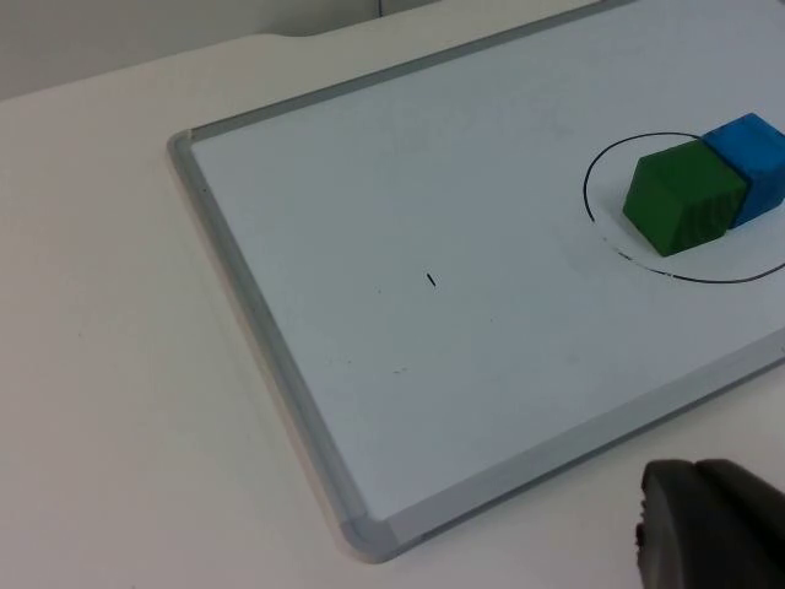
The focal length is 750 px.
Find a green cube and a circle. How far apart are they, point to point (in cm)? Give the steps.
Green cube: at (685, 196), depth: about 47.2 cm
Circle: at (745, 257), depth: about 50.4 cm
Gap across the image: about 6.3 cm
Depth gap = 50.4 - 47.2 = 3.2 cm
Distance = sqrt(gap across the image^2 + depth gap^2) = sqrt(6.3^2 + 3.2^2) = 7.1 cm
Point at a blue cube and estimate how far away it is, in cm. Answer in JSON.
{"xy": [748, 141], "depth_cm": 49.9}
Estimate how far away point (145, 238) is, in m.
0.544
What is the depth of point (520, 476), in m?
0.411
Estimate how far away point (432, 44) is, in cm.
69.6
